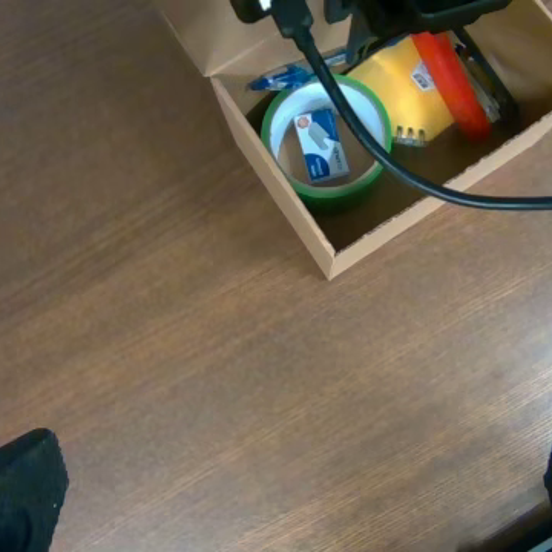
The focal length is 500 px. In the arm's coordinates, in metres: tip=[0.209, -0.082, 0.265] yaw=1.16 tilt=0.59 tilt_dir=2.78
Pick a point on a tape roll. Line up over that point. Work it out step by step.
Tape roll: pixel (302, 100)
Where the gripper would land: (322, 373)
Error right in the picture ≈ -0.015 m
Error up in the picture ≈ 0.194 m
Picture right, in the arm's axes = (cos(yaw), sin(yaw)) = (cos(1.16), sin(1.16)) = (0.399, 0.917)
Picture up, in the arm's axes = (-sin(yaw), cos(yaw)) = (-0.917, 0.399)
Move = error right * picture right + error up * picture up = -0.015 * (0.399, 0.917) + 0.194 * (-0.917, 0.399) = (-0.184, 0.064) m
Goal = tip + move = (0.209, -0.082) + (-0.184, 0.064) = (0.025, -0.018) m
Distance to move = sqrt((-0.184)^2 + 0.064^2) = 0.195 m
Lined up to begin with (within 0.02 m)? 0.195 >= 0.02, so no
